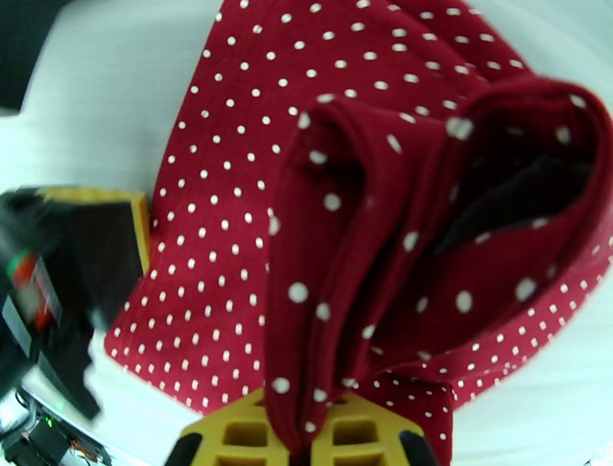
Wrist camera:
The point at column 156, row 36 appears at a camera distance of 5 in.
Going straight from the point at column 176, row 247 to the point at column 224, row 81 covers 3 in.
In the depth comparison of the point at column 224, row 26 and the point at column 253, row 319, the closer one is the point at column 224, row 26.
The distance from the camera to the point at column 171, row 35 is 5 in.
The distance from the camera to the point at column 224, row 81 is 5 in.
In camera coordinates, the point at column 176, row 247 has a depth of 6 in.
